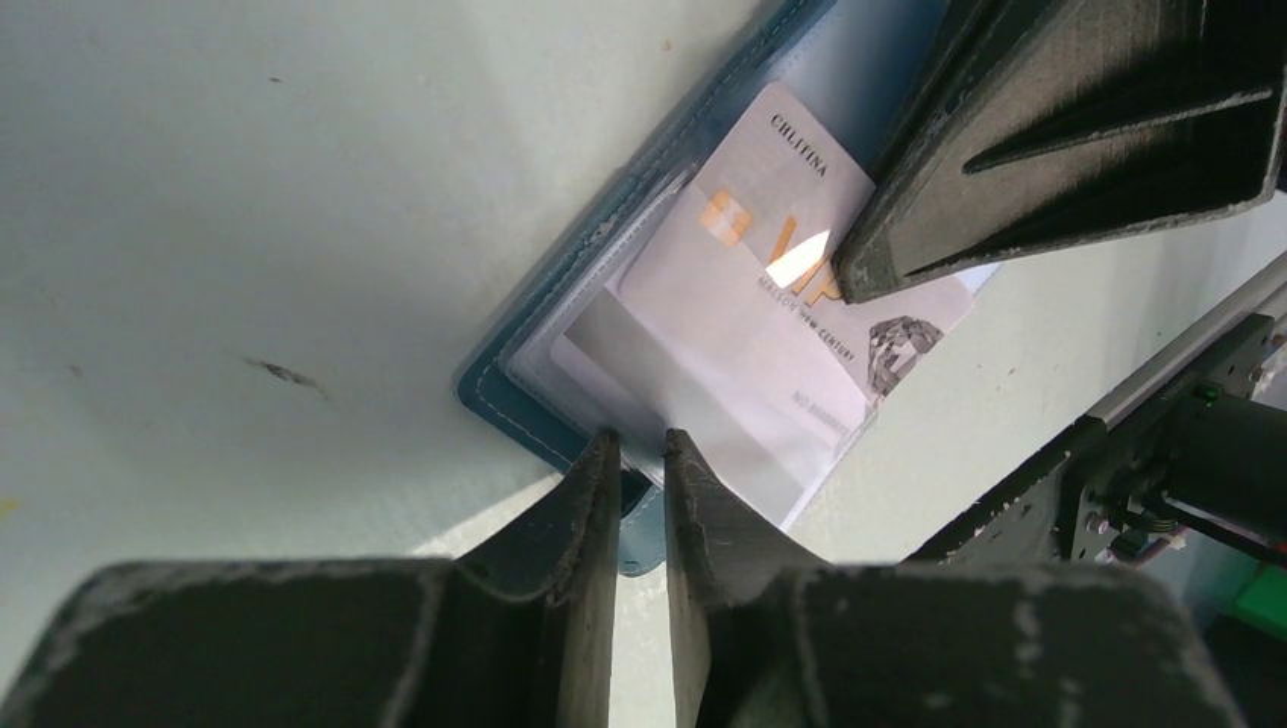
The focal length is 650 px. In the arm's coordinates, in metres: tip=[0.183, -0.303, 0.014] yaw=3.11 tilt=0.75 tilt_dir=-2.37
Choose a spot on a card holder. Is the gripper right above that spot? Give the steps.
Card holder: at (843, 49)
Spot straight below the gripper: (617, 427)
Gap right in the picture ≈ 0.059 m
Gap up in the picture ≈ 0.085 m
Picture right, in the arm's axes = (cos(yaw), sin(yaw)) = (cos(3.11), sin(3.11)) = (-1.000, 0.032)
Picture up, in the arm's axes = (-sin(yaw), cos(yaw)) = (-0.032, -1.000)
Move = gap right · picture right + gap up · picture up = 0.059 · (-1.000, 0.032) + 0.085 · (-0.032, -1.000) = (-0.062, -0.083) m
Target = tip + move = (0.183, -0.303) + (-0.062, -0.083) = (0.121, -0.386) m
Distance to move = √((-0.062)² + (-0.083)²) = 0.104 m
Lined up (within 0.02 m)? 0.104 ≥ 0.02, so no
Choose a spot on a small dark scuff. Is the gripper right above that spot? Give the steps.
Small dark scuff: at (270, 367)
Spot straight below the gripper: (617, 427)
Gap right in the picture ≈ -0.068 m
Gap up in the picture ≈ 0.031 m
Picture right, in the arm's axes = (cos(yaw), sin(yaw)) = (cos(3.11), sin(3.11)) = (-1.000, 0.032)
Picture up, in the arm's axes = (-sin(yaw), cos(yaw)) = (-0.032, -1.000)
Move = gap right · picture right + gap up · picture up = -0.068 · (-1.000, 0.032) + 0.031 · (-0.032, -1.000) = (0.067, -0.033) m
Target = tip + move = (0.183, -0.303) + (0.067, -0.033) = (0.250, -0.336) m
Distance to move = √(0.067² + (-0.033)²) = 0.075 m
Lined up (within 0.02 m)? 0.075 ≥ 0.02, so no
